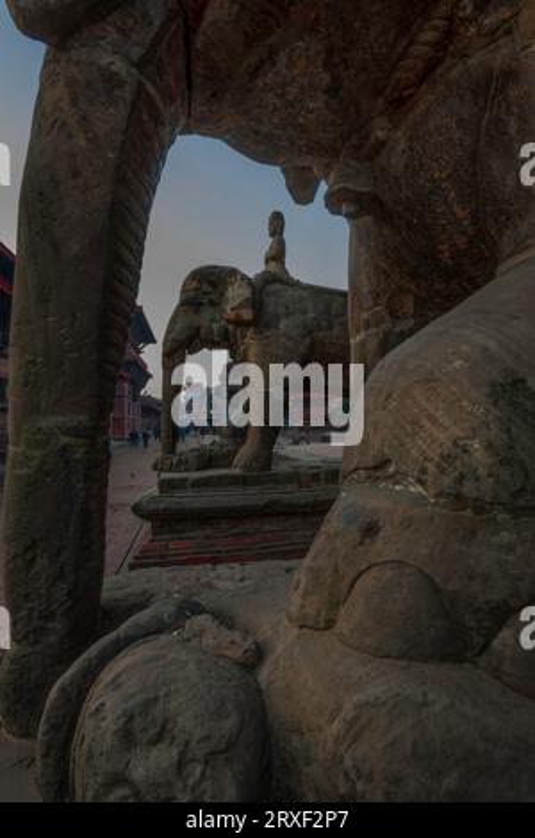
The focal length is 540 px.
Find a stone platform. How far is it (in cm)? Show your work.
Pixel: (234, 516)
Edge pixels: (150, 532), (336, 496)
Size in pixels = √((336 - 150)² + (532 - 496)²) = 189 px
Actual size ≈ 162.2 cm
Distance = focal length · actual size / size in pixels = 540 · 162.2 / 189 = 463.4 cm
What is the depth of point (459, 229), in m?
2.380
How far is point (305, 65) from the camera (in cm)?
234.4
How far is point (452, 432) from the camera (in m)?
1.706
